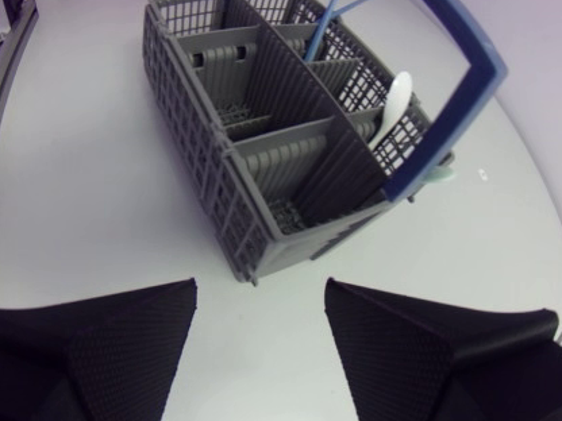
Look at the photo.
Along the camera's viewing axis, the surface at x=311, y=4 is 240 millimetres out.
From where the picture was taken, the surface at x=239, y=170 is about 137 millimetres away.
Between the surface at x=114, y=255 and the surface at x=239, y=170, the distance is 145 millimetres.
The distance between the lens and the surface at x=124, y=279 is 209 millimetres.
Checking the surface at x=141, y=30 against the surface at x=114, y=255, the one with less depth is the surface at x=114, y=255.
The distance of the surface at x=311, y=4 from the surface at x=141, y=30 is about 236 millimetres.
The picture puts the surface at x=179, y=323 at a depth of 100 millimetres.
